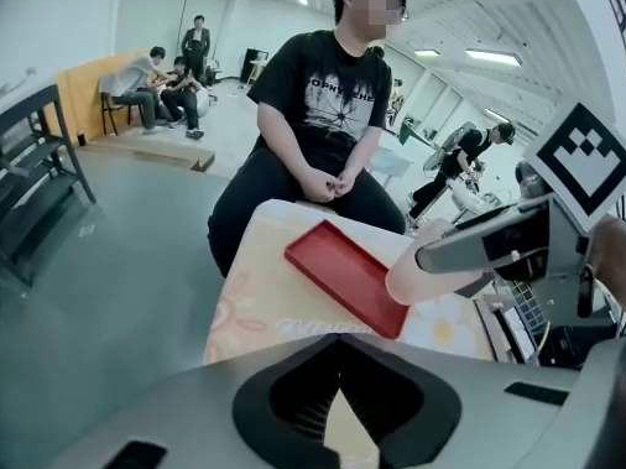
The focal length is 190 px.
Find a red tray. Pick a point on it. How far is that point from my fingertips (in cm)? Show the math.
Where the fingertips would meet: pixel (349, 329), depth ~ 11.0 cm
Red tray: pixel (325, 255), depth ~ 28.8 cm
Forward = object depth - fingertip depth = 28.8 - 11.0 = 17.8 cm
Right of the fingertips ~ -2.5 cm
Down from the fingertips ~ -3.5 cm
Distance = sqrt(forward**2 + right**2 + down**2) = sqrt(17.8**2 + (-2.5)**2 + (-3.5)**2) = 18.3 cm
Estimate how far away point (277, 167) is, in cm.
50.6
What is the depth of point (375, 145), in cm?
68.8
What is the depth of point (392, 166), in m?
1.758
